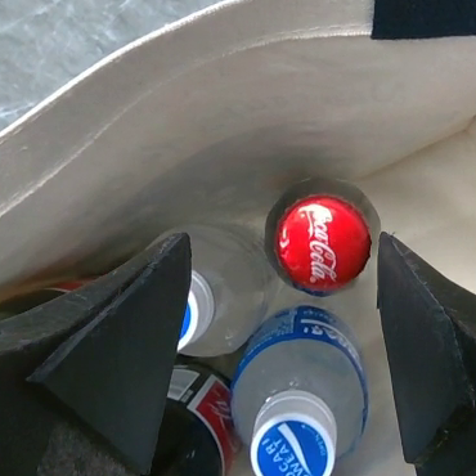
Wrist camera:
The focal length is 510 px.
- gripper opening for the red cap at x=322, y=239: 3 cm
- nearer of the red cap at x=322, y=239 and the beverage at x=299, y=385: The red cap
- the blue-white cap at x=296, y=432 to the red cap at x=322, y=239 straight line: 8 cm
